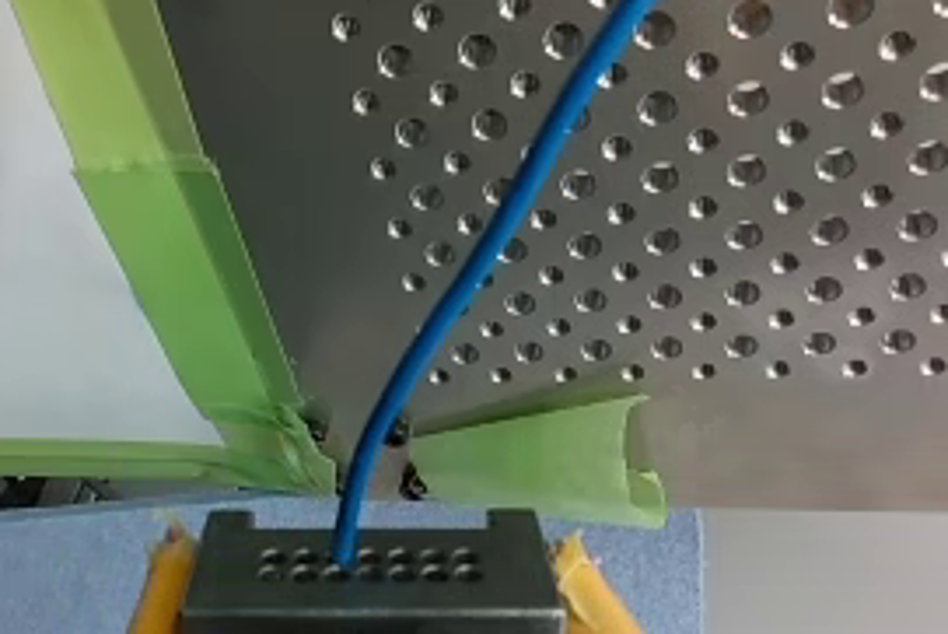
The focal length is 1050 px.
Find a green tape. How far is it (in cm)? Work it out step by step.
Position in the image: (543, 464)
Edges: (437, 493), (627, 463)
Size in pixels = √((627 − 437)² + (493 − 463)²) = 192 px
Real size ≈ 7.0 cm
Distance = focal length × real size / size in pixels = 1050 × 7.0 / 192 = 38.3 cm
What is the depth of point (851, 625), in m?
0.595
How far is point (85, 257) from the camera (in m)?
0.337
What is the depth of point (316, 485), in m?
0.404
